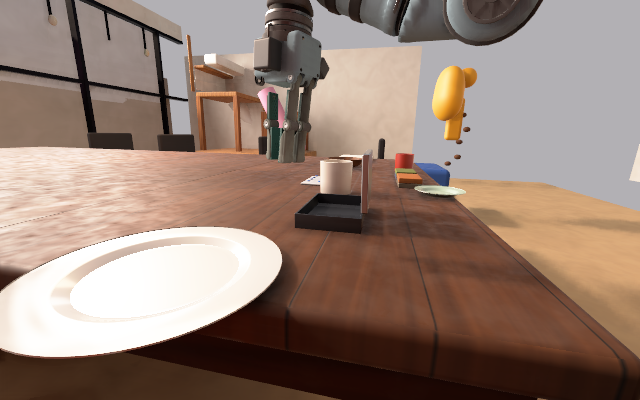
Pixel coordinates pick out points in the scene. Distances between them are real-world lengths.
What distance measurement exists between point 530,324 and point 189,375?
1.32 meters

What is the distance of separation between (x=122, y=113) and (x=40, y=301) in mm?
6342

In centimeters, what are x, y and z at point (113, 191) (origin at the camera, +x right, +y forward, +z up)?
(-62.8, 83.5, 2.6)

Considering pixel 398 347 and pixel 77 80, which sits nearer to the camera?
pixel 398 347

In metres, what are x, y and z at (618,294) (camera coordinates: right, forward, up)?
(1.981, 1.823, -0.627)

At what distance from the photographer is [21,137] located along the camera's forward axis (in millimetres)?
3810

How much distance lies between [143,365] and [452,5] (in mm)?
1591

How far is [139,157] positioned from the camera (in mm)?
1890

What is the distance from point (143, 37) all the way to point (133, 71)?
0.79 metres

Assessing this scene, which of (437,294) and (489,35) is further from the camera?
(437,294)

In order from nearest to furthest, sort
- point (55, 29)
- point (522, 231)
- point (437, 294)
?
point (437, 294), point (522, 231), point (55, 29)

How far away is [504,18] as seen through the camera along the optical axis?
260 mm

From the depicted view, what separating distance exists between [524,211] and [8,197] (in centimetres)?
480.6

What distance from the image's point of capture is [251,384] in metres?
1.12

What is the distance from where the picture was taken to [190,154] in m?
2.21

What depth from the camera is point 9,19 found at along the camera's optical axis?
3609 mm

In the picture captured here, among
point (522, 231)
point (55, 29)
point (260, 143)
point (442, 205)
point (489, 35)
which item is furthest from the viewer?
point (55, 29)

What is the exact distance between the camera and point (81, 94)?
454.0 cm

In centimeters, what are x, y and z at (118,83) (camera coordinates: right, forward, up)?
(-377.3, 514.2, 218.1)

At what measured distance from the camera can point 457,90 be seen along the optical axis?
3.08 meters

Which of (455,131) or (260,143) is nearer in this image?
(260,143)

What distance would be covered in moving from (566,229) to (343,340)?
12.950 feet

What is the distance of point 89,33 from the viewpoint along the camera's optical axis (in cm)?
458.4
